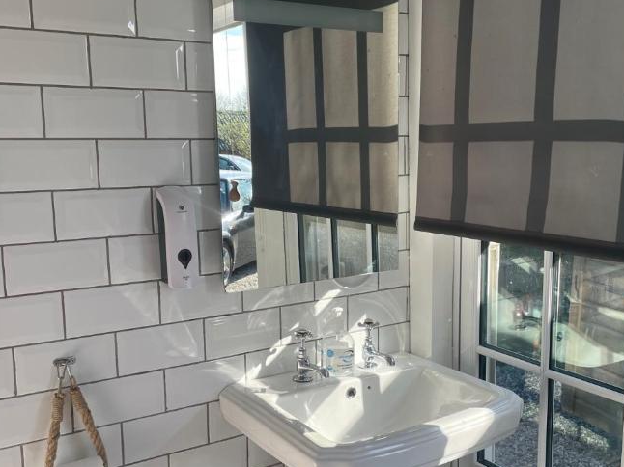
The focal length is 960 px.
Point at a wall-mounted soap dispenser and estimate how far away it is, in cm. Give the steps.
Position in the image: (178, 233)
Opposite edges: (176, 185), (180, 288)
Size in the image = √((180 - 176)² + (288 - 185)²) = 103 px
Real size ≈ 18.2 cm
Depth = focal length · real size / size in the image = 960 · 18.2 / 103 = 169.6 cm
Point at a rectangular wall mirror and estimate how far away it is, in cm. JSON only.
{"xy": [303, 127], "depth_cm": 188.0}
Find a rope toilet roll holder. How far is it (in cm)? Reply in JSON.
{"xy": [58, 419], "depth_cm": 164.7}
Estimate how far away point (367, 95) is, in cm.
195.2
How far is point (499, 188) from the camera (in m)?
1.784
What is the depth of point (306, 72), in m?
1.863
